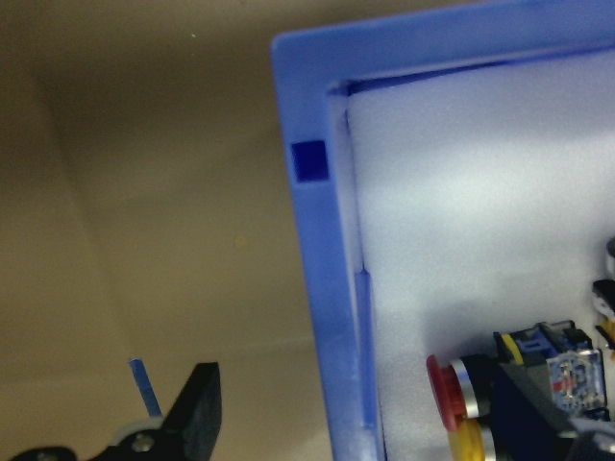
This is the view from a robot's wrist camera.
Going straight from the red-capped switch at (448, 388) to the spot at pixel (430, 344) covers 0.03 m.
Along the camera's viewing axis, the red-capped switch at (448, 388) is 0.22 m out.
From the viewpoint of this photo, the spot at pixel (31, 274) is 0.29 m away.
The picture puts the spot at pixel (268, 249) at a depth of 0.27 m.
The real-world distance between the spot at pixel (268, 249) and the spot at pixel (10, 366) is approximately 0.21 m.
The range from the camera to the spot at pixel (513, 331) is 0.23 m.
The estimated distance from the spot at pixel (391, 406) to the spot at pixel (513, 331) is 0.08 m.
